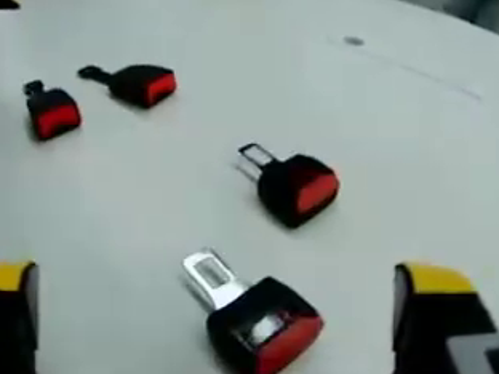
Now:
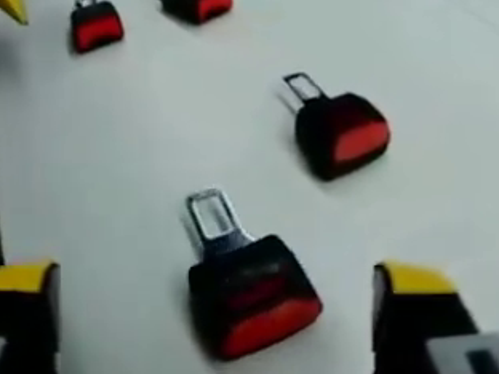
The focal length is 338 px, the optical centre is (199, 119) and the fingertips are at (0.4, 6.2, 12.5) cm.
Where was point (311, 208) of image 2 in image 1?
[285, 254]
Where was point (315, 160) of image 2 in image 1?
[281, 213]
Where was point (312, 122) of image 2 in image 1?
[272, 183]
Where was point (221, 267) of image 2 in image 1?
[236, 307]
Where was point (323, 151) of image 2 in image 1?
[288, 204]
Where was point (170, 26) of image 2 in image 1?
[121, 110]
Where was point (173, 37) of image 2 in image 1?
[126, 121]
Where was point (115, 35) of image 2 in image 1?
[74, 122]
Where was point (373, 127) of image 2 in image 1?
[324, 178]
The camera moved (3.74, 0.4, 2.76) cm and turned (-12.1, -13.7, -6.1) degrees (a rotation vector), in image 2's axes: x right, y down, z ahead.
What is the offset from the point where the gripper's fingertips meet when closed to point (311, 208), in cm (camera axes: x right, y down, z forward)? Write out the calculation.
Same point in image 1: (285, 254)
Lens distortion: significant, but it mostly cancels in the depth
Without the rotation = (285, 254) rotated by (12.1, 13.7, 6.1) degrees = (358, 197)
Disparity in x = 358 − 311 = 47 px
Pixels from centre = 358 − 199 = 159 px
Depth = (focal length × move right − pixels from centre × move ahead) / disparity = (338 × 3.74 − 159 × 2.76) / 47 = (1264.12 − 438.84) / 47 = 825.28 / 47 = 17.6 cm
Right of the camera ≈ 6.1 cm
Down from the camera ≈ 4.9 cm
Offset = (right, down, depth) − fingertips = (6.1, 4.9, 17.6) − (0.4, 6.2, 12.5) = (5.7, -1.3, 5.1) cm
Between the fingers? no
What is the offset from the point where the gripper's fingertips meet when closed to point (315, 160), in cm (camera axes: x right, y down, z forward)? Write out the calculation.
Same point in image 1: (281, 213)
Lens distortion: small
Without the rotation = (281, 213) rotated by (12.1, 13.7, 6.1) degrees = (361, 157)
Disparity in x = 361 − 315 = 46 px
Pixels from centre = 361 − 199 = 162 px
Depth = (focal length × move right − pixels from centre × move ahead) / disparity = (338 × 3.74 − 162 × 2.76) / 46 = (1264.12 − 447.12) / 46 = 817 / 46 = 17.8 cm
Right of the camera ≈ 6.4 cm
Down from the camera ≈ 2.3 cm
Offset = (right, down, depth) − fingertips = (6.4, 2.3, 17.8) − (0.4, 6.2, 12.5) = (6.0, -3.9, 5.3) cm
Between the fingers? no
